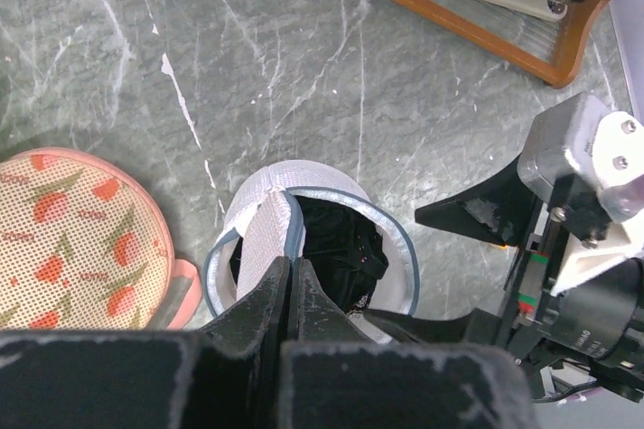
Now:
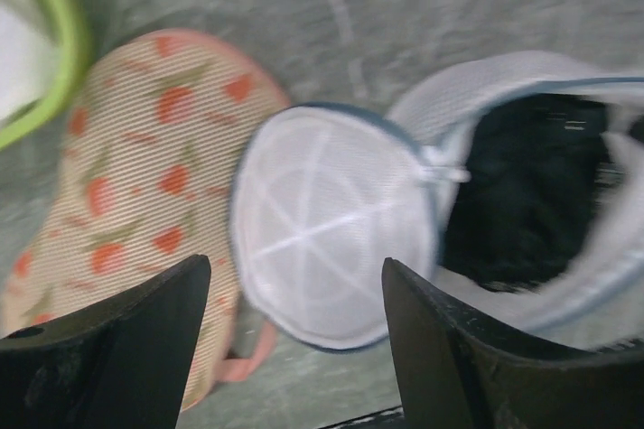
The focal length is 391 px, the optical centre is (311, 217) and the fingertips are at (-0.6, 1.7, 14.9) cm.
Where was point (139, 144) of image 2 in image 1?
[17, 241]
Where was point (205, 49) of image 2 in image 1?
[76, 162]
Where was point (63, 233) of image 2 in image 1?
out of view
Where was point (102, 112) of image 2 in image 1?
out of view
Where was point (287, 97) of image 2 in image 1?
[149, 193]
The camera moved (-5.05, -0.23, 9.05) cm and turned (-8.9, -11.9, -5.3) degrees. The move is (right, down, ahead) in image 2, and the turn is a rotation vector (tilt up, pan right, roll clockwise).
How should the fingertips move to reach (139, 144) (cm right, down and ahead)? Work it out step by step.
Match in image 1: (17, 241)
Lens distortion: small
Without the rotation = (17, 241) rotated by (8.9, 11.9, 5.3) degrees = (129, 160)
Shift in y = 160 - 144 = 16 px
Pixels from centre = 160 - 217 = -57 px
Depth = (focal length * move down - pixels from centre * move ahead) / shift = (391 * (-0.23) - (-57) * 9.05) / 16 = (-89.93 - (-515.85)) / 16 = 425.92 / 16 = 26.6 cm
Right of the camera = (x - centre x) * depth / focal length = (139 - 311) * 26.6 / 391 = -11.7 cm
Down from the camera = (y - centre y) * depth / focal length = (144 - 217) * 26.6 / 391 = -5.0 cm
Offset = (right, down, depth) - fingertips = (-11.7, -5.0, 26.6) - (-0.6, 1.7, 14.9) = (-11.1, -6.7, 11.7) cm
Would the fingertips close on that exact spot? no
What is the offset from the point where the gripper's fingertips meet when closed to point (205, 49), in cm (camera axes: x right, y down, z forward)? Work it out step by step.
Match in image 1: (76, 162)
Lens distortion: small
Without the rotation = (76, 162) rotated by (8.9, 11.9, 5.3) degrees = (178, 89)
Shift in y = 89 - 49 = 40 px
Pixels from centre = 89 - 217 = -128 px
Depth = (focal length * move down - pixels from centre * move ahead) / shift = (391 * (-0.23) - (-128) * 9.05) / 40 = (-89.93 - (-1158.4)) / 40 = 1068.47 / 40 = 26.7 cm
Right of the camera = (x - centre x) * depth / focal length = (205 - 311) * 26.7 / 391 = -7.2 cm
Down from the camera = (y - centre y) * depth / focal length = (49 - 217) * 26.7 / 391 = -11.5 cm
Offset = (right, down, depth) - fingertips = (-7.2, -11.5, 26.7) - (-0.6, 1.7, 14.9) = (-6.6, -13.2, 11.8) cm
Would the fingertips close on that exact spot? no
